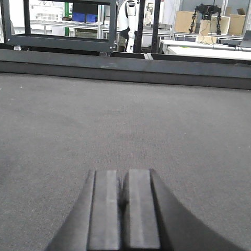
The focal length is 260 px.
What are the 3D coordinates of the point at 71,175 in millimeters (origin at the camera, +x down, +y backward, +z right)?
(75, -387, -81)

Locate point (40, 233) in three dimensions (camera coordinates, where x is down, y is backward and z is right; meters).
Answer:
(0.117, -0.284, -0.091)

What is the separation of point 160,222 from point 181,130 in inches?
20.07

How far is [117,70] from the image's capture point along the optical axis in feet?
3.031

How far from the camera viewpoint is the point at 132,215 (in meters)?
0.086

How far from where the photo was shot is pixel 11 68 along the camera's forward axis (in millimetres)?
915

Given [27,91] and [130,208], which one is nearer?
[130,208]

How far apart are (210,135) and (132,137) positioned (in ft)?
0.568

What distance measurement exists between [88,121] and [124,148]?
5.59 inches

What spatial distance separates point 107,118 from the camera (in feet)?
1.993

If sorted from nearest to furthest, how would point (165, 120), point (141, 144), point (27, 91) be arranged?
point (141, 144) → point (165, 120) → point (27, 91)

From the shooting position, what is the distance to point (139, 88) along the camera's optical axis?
86.4 centimetres

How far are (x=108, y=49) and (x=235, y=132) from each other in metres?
1.146

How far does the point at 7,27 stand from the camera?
153.1cm

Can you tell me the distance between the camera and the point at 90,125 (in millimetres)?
563

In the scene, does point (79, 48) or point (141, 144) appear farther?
point (79, 48)

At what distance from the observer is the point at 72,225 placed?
0.081 meters
